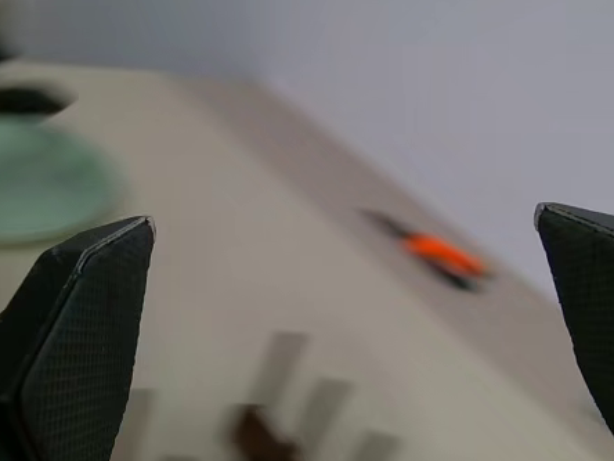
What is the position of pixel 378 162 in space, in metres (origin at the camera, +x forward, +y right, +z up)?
(0.777, 0.101, 0.097)

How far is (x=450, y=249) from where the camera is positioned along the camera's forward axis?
64.9 centimetres

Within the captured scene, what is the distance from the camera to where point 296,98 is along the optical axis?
849mm

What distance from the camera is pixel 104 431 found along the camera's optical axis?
3.05 inches

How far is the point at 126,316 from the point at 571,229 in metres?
0.07

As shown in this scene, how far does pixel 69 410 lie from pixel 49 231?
16.39 inches

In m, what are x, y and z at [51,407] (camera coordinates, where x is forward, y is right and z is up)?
(0.063, -0.030, -0.021)

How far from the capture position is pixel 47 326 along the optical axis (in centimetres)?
6.4

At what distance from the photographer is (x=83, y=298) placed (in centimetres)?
7.1

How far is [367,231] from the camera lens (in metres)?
0.64

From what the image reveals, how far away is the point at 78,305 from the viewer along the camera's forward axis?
0.227 feet

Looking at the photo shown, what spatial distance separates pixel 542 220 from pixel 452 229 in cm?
62.6

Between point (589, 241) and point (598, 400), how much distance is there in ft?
0.08

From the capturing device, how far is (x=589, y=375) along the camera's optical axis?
8.8 centimetres

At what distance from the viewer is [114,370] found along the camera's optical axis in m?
0.08

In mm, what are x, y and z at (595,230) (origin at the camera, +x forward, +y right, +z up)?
(85, 45, 0)

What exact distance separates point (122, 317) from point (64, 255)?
16 millimetres
